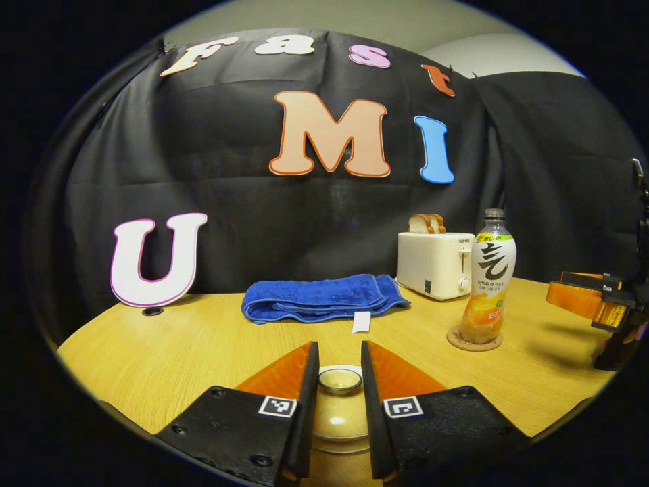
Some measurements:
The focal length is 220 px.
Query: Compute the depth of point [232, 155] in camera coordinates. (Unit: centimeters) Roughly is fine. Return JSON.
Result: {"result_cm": 56}
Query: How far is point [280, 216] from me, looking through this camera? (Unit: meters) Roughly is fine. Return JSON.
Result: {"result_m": 0.63}
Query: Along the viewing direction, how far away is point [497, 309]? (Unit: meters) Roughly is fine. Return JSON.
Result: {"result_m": 0.22}
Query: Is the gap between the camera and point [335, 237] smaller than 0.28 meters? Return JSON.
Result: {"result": false}
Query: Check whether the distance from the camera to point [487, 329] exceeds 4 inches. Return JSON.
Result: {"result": true}
